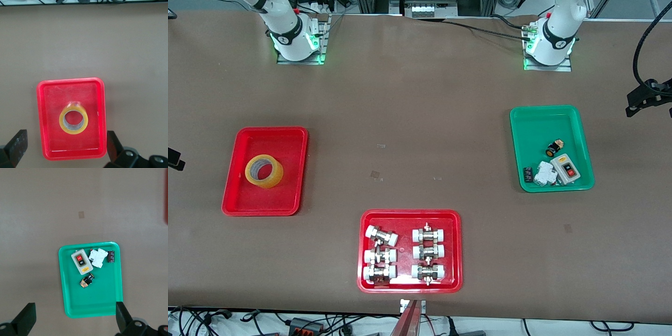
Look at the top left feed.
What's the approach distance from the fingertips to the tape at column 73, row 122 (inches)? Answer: The tape at column 73, row 122: 15.6 in.
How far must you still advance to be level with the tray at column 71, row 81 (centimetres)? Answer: Approximately 37.9 cm.
